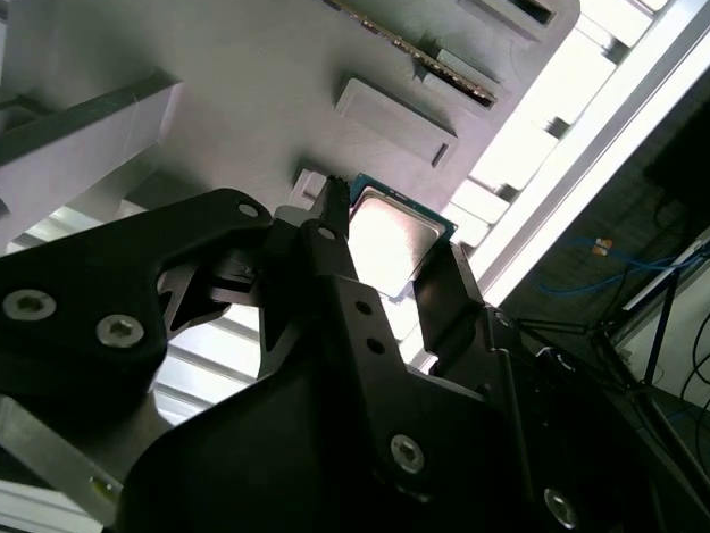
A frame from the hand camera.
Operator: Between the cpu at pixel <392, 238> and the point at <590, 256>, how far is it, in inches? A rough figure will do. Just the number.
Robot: 50
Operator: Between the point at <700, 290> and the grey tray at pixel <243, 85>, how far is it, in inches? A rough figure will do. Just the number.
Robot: 52
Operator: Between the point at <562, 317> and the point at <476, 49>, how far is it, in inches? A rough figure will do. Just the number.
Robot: 52
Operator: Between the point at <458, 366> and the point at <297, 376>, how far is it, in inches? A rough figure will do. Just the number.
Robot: 2
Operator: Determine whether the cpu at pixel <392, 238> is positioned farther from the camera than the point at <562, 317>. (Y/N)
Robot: N
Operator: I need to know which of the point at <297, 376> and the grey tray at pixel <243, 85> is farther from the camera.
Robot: grey tray at pixel <243, 85>
